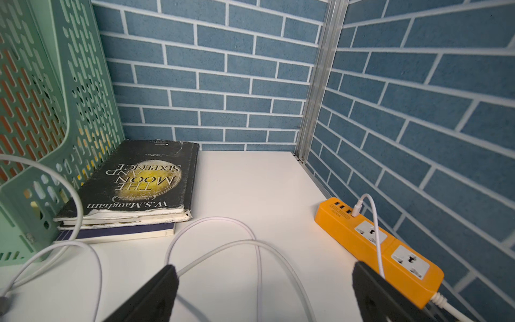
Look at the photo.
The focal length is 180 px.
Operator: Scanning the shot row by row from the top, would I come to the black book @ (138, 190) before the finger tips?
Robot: Yes.
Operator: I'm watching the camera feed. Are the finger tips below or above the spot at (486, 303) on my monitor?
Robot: Above.
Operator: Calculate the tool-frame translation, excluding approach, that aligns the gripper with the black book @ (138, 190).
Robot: Left: 0.186 m and down: 0.064 m.
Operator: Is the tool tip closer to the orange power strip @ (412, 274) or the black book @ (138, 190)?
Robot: The orange power strip.
